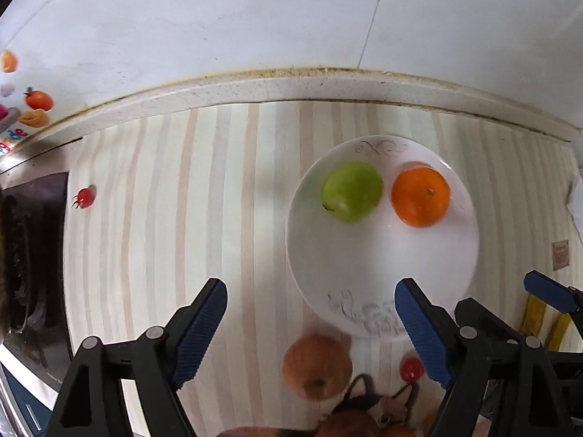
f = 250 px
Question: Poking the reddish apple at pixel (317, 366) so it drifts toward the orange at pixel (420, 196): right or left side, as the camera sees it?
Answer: left

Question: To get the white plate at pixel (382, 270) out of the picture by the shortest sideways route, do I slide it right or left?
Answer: right

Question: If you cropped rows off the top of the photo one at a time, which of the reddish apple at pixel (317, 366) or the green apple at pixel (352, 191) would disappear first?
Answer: the green apple

